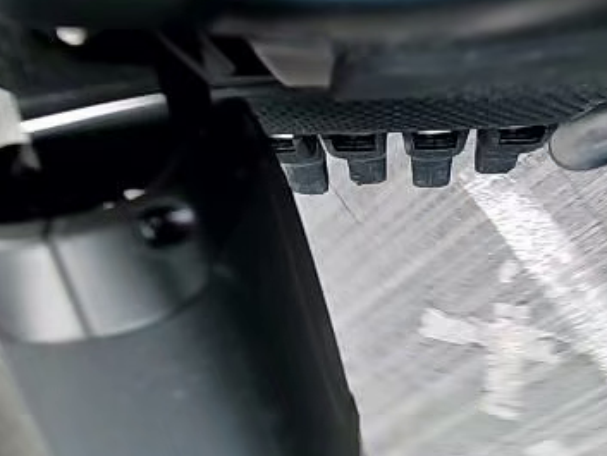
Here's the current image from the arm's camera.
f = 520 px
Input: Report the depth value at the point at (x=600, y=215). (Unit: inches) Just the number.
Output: 21.3
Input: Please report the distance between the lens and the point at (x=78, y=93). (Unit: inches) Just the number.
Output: 2.3
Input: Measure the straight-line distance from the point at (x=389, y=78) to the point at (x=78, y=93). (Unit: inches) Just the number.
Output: 1.3
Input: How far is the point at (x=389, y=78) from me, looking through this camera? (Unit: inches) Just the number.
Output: 2.4
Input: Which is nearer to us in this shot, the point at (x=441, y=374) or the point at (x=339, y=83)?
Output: point at (x=339, y=83)
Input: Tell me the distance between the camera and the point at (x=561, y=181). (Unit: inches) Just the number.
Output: 22.0
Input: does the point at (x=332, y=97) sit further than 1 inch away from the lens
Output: Yes.
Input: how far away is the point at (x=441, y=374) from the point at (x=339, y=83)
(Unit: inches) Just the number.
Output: 25.6
